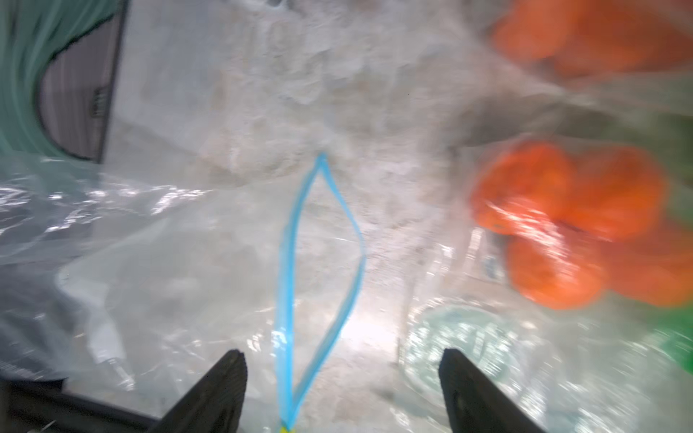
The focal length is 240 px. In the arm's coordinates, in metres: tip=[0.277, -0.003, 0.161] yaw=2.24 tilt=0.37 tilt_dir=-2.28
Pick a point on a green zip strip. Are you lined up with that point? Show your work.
Green zip strip: at (63, 23)
Spot straight below the gripper: (353, 254)
Offset right in the picture ≈ -0.293 m
Offset up in the picture ≈ 0.220 m
Picture right, in the arm's axes = (cos(yaw), sin(yaw)) = (cos(2.24), sin(2.24)) = (-0.620, 0.784)
Picture up, in the arm's axes = (-sin(yaw), cos(yaw)) = (-0.784, -0.620)
Move = offset right * picture right + offset up * picture up = -0.293 * (-0.620, 0.784) + 0.220 * (-0.784, -0.620) = (0.009, -0.366) m
Target = tip + move = (0.277, -0.003) + (0.009, -0.366) = (0.286, -0.369) m
Length of the move = sqrt(0.009^2 + (-0.366)^2) = 0.366 m
Lined up (within 0.02 m)? 0.366 >= 0.02, so no
